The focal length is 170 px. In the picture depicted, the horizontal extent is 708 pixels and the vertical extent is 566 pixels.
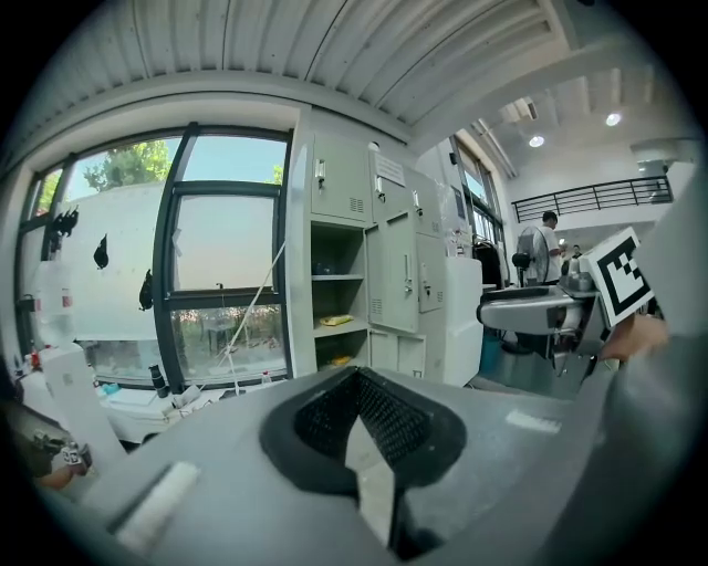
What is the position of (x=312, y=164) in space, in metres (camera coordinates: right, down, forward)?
(-0.183, -0.508, 0.601)

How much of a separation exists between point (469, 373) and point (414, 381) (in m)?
1.501

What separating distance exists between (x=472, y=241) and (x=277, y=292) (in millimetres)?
2696

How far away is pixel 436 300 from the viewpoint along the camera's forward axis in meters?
0.947

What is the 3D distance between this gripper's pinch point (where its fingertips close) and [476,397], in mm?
71

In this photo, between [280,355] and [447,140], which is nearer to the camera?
[280,355]

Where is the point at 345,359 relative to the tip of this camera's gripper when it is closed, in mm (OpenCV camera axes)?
(-60, 328, 694)

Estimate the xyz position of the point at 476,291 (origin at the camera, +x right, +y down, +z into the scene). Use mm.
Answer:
(960, 52, 1170)

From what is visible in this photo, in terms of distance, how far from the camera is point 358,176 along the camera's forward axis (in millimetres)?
708

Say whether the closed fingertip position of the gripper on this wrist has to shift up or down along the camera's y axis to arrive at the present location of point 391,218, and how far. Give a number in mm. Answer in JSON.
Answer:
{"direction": "up", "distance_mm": 301}

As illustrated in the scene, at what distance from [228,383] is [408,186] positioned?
1817 millimetres

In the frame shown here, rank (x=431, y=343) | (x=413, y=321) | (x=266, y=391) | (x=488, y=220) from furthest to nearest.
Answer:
(x=488, y=220) → (x=431, y=343) → (x=413, y=321) → (x=266, y=391)

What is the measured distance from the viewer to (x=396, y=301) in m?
0.588

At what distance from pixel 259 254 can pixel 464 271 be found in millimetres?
1496

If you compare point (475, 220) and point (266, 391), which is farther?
point (475, 220)

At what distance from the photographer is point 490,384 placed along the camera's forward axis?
0.990 metres

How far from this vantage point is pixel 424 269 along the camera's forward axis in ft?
2.920

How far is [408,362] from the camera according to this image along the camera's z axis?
1.999 ft

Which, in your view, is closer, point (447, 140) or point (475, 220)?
point (447, 140)

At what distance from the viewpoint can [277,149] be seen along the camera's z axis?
3.855ft

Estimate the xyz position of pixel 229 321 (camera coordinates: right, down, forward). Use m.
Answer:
(-0.912, 0.262, 1.025)

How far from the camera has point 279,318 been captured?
121.7 cm

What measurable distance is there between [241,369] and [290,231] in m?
1.134

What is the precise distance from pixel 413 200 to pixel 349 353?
3.112 feet

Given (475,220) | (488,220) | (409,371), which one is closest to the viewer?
(409,371)

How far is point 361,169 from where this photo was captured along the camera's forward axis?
0.716 metres

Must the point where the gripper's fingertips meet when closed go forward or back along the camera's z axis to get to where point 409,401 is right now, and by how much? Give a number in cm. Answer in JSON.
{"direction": "back", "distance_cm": 4.7}
